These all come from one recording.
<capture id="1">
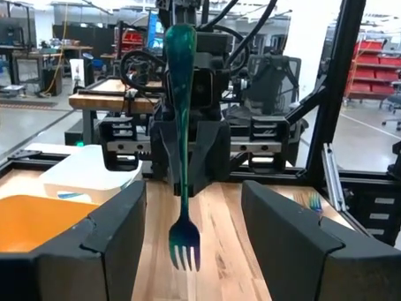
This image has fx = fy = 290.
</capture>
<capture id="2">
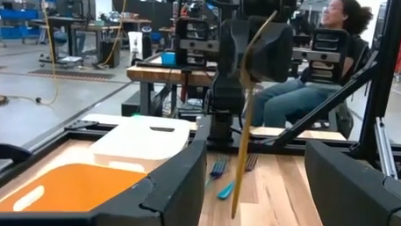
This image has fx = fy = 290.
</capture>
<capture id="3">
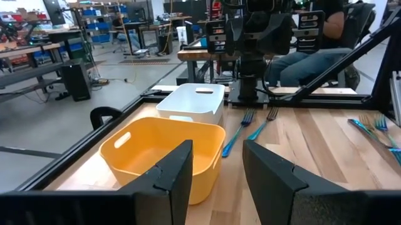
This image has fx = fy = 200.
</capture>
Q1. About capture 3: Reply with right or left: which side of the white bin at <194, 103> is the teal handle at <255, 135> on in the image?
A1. Right.

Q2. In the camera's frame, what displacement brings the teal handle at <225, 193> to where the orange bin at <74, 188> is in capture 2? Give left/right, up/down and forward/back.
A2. Left: 22.3 centimetres, then up: 3.5 centimetres, then back: 9.1 centimetres.

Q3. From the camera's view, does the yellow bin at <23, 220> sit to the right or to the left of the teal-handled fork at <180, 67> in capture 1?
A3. Left.

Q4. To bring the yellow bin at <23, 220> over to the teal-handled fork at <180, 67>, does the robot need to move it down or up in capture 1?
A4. Up.

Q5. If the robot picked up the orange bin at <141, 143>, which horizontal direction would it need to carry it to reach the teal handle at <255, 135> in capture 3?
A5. Right.

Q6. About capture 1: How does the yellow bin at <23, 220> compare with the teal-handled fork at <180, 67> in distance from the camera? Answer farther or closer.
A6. Farther.

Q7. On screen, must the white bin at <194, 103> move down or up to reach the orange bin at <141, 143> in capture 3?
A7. Down.

